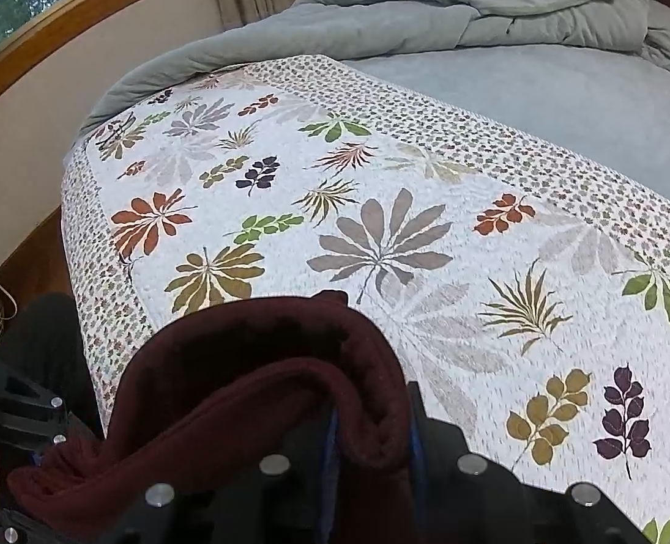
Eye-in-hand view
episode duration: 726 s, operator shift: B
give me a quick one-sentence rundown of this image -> A gripper is holding a dark maroon piece of fabric over a bed with a leaf-print cover and a grayish blanket bunched toward the far end.
Work out how far the point at (96,80) is from the camera's viewpoint. -> Its depth is about 50.2 inches.
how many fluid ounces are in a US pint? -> There are 16 US fluid ounces in a US pint.
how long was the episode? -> 726 s
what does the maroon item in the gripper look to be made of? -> Soft, thick fabric
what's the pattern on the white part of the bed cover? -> It has a print of scattered leaves and sprigs in colors like orange, olive, green, purple and taupe.
How far away does the quilt at (492,280) sit from the point where this was shot? -> The camera is 15.3 inches from the quilt at (492,280).
